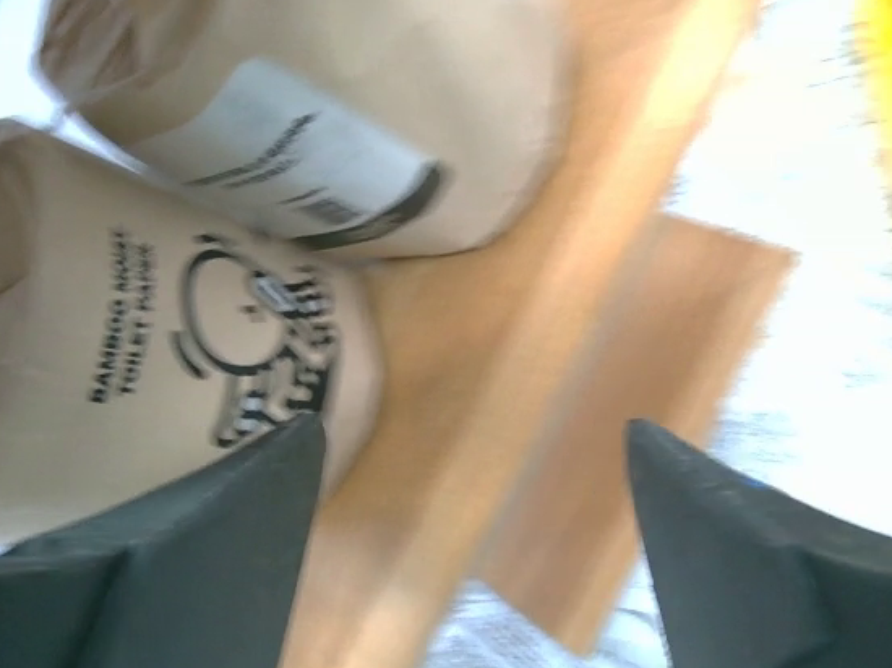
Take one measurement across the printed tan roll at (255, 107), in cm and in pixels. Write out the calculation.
Physical size ≈ 13.6 cm
Edge pixels: (77, 107), (565, 107)
Size in pixels = 565 − 77 = 488 px
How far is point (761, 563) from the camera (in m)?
0.078
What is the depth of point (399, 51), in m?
0.147
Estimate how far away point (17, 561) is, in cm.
6.1
